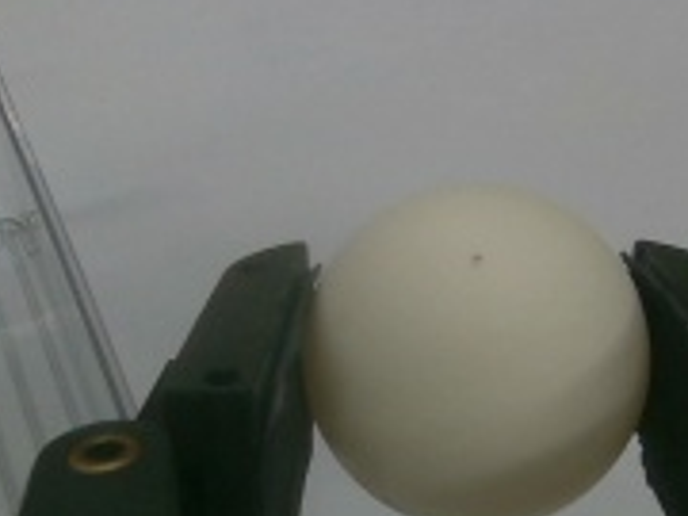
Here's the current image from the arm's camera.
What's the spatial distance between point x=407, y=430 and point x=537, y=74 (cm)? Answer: around 27.0 centimetres
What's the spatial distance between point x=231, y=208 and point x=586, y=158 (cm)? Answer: around 13.3 centimetres
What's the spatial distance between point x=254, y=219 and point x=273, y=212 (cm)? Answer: around 0.7 centimetres
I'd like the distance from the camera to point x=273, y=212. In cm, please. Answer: around 27.2 centimetres
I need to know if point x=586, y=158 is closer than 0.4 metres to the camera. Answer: yep
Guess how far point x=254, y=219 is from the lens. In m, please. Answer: around 0.269 metres
